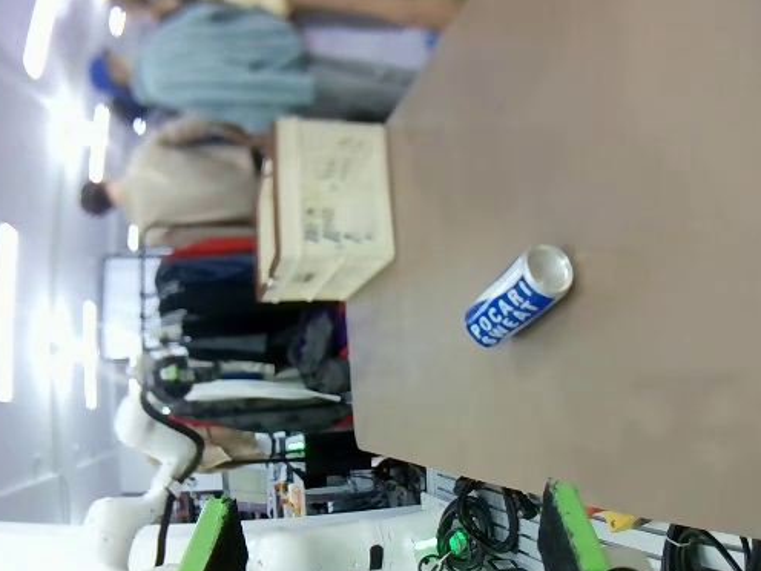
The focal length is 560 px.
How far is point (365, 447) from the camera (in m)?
1.175
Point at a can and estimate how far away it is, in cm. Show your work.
Location: (536, 280)
Opposite edges: (499, 276), (539, 316)
Size in pixels = √((539 − 499)² + (316 − 276)²) = 57 px
Real size ≈ 5.2 cm
Distance from the camera = focal length × real size ÷ size in pixels = 560 × 5.2 ÷ 57 = 51.1 cm
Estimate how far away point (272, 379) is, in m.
2.120
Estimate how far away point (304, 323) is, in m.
2.254
